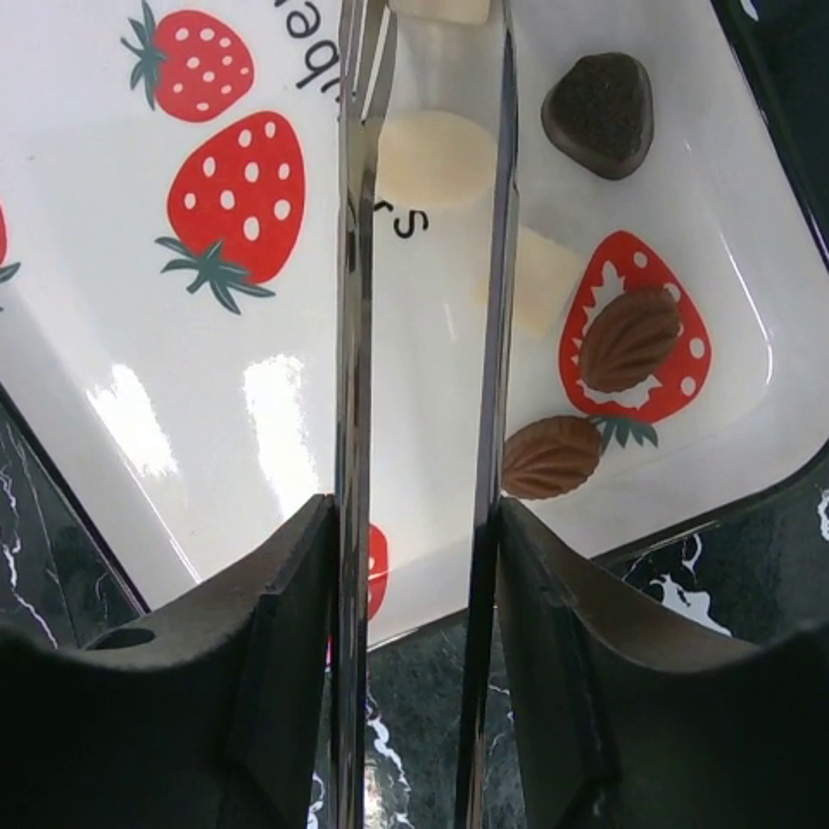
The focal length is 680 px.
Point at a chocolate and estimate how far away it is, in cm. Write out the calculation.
Pixel: (600, 113)
Endpoints: (565, 75), (648, 151)
Size in the image = sqrt((648 - 565)^2 + (151 - 75)^2) = 113 px
True size: about 3.1 cm
Depth = focal length * true size / size in the image = 680 * 3.1 / 113 = 18.7 cm
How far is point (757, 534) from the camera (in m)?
0.23
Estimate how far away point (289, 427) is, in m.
0.24
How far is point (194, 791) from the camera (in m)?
0.06
